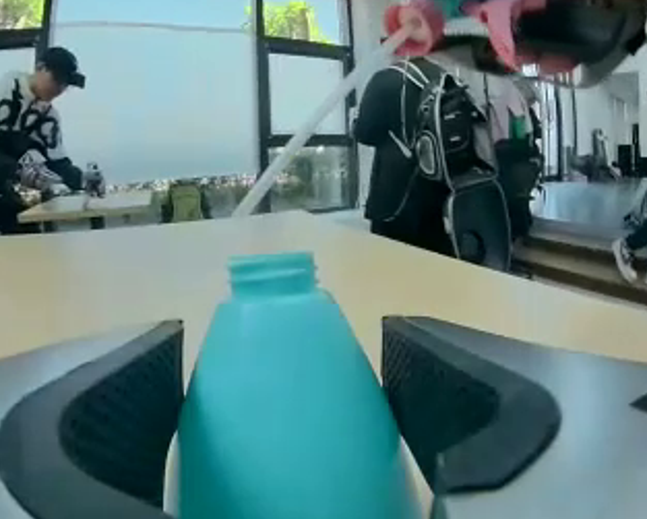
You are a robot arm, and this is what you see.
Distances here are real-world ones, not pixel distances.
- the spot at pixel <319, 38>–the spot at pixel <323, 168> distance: 1.24m
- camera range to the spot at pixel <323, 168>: 2.79m
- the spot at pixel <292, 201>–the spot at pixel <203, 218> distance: 0.87m
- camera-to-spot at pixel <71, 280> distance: 0.42m
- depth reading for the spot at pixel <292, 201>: 2.73m
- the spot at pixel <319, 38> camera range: 2.38m
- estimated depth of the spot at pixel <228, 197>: 2.44m
